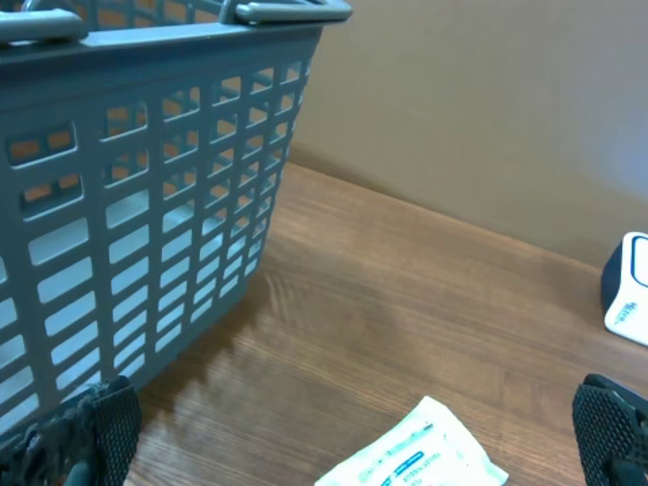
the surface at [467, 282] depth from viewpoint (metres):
0.54
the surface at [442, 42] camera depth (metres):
0.56
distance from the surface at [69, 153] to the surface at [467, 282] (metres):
0.46
